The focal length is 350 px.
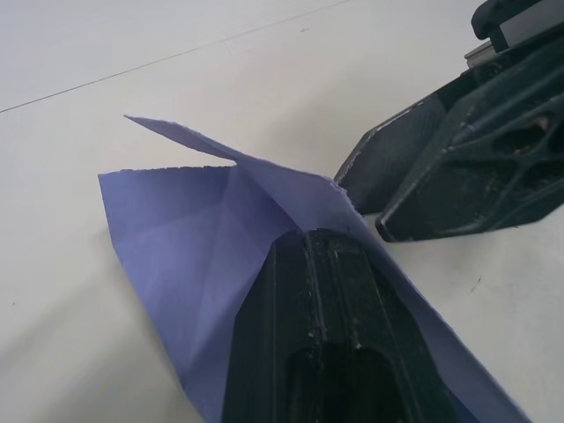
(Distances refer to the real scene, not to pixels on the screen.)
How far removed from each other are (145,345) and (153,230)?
34 mm

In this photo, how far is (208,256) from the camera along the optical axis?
0.347ft

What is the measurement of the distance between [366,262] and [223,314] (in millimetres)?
48

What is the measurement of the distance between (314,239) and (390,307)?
0.02 metres

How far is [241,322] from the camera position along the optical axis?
0.07m

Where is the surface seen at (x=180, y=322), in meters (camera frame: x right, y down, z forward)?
(-0.027, 0.030, 0.092)

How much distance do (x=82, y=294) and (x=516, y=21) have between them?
143mm

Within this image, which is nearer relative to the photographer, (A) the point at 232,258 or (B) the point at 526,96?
(B) the point at 526,96

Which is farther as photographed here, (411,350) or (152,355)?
(152,355)

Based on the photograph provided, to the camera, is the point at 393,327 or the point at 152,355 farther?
the point at 152,355

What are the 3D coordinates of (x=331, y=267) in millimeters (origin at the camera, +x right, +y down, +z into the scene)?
(9, 11, 67)

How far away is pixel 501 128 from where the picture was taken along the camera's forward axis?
6.8 centimetres

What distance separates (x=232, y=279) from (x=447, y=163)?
0.07 m

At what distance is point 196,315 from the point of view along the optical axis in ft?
0.31

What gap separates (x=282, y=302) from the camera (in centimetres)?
6.0

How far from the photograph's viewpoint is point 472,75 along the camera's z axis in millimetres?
97

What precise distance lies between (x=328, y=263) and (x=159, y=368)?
5.9cm

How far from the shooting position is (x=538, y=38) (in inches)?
3.21

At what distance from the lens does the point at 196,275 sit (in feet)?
0.33

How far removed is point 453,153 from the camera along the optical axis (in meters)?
0.07

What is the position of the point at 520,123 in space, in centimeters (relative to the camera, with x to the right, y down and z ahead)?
(4.7, -1.7, 6.8)
